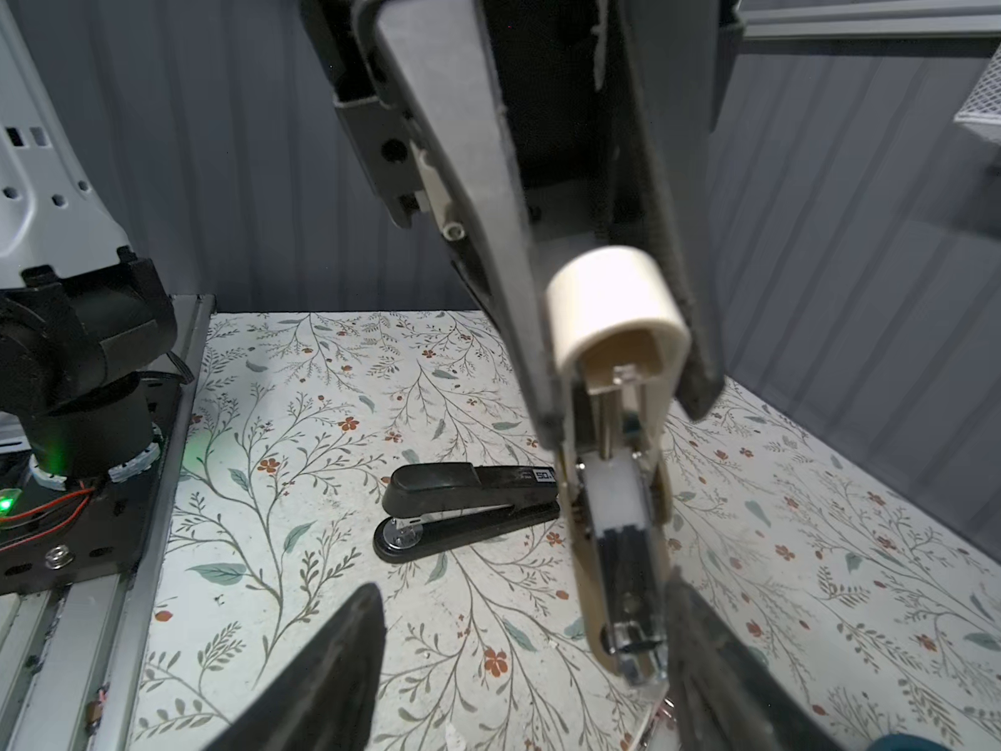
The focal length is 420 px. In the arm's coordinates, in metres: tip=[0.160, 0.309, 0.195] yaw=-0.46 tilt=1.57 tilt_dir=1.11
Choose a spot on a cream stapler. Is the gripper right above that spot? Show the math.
Cream stapler: at (618, 305)
Where the gripper would land: (521, 606)
Error right in the image ≈ -0.001 m
Error up in the image ≈ -0.003 m
Image right, in the arm's axes = (cos(yaw), sin(yaw)) = (cos(-0.46), sin(-0.46)) = (0.896, -0.444)
Image up, in the arm's axes = (-sin(yaw), cos(yaw)) = (0.444, 0.896)
Move = error right × image right + error up × image up = -0.001 × (0.896, -0.444) + (-0.003) × (0.444, 0.896) = (-0.002, -0.002) m
Target = tip + move = (0.160, 0.309) + (-0.002, -0.002) = (0.158, 0.307) m
Distance to move = √((-0.002)² + (-0.002)²) = 0.003 m
Lined up (within 0.02 m)? 0.003 < 0.02, so yes
